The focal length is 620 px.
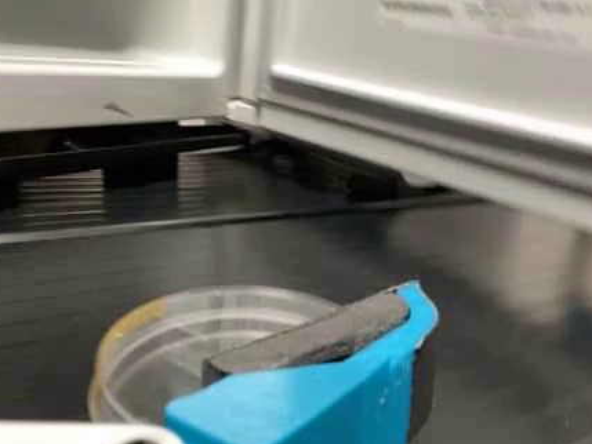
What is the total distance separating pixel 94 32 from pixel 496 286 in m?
0.437

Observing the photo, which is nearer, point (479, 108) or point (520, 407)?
point (520, 407)

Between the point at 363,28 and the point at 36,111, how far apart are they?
0.672 ft

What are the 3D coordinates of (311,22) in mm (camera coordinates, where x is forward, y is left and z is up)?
(440, -11, 141)

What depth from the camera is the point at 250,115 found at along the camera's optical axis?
50.6 cm

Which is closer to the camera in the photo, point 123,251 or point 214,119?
point 123,251

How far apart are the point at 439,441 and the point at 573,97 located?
0.657 feet

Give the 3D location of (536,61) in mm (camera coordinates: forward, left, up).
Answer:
(320, -126, 84)

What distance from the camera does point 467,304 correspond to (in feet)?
0.968

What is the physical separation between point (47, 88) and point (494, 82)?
254 mm

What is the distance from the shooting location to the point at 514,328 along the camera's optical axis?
27.5cm

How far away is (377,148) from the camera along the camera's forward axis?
16.24 inches

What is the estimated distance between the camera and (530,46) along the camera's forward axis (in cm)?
32.0

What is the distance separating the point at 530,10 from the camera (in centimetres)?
31.8

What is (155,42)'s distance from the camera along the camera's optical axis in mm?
540

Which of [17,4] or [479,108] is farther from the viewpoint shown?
[17,4]

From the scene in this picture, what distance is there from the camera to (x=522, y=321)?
28.3 centimetres

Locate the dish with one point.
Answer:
[180, 341]
